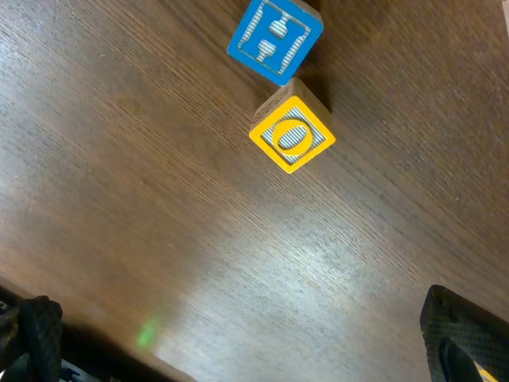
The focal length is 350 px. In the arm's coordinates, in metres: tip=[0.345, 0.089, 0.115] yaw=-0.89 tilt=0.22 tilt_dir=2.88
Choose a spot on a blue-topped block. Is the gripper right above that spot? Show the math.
Blue-topped block: pixel (280, 28)
Where the gripper would land: (262, 157)
Offset right in the image ≈ 0.004 m
Offset up in the image ≈ 0.060 m
Image right, in the arm's axes = (cos(yaw), sin(yaw)) = (cos(-0.89), sin(-0.89)) = (0.629, -0.777)
Image up, in the arm's axes = (-sin(yaw), cos(yaw)) = (0.777, 0.629)
Move = offset right × image right + offset up × image up = 0.004 × (0.629, -0.777) + 0.060 × (0.777, 0.629) = (0.049, 0.035) m
Goal = tip + move = (0.345, 0.089) + (0.049, 0.035) = (0.394, 0.124) m
Length of the move = √(0.049² + 0.035²) = 0.060 m
Lined up (within 0.02 m)? 0.060 ≥ 0.02, so no
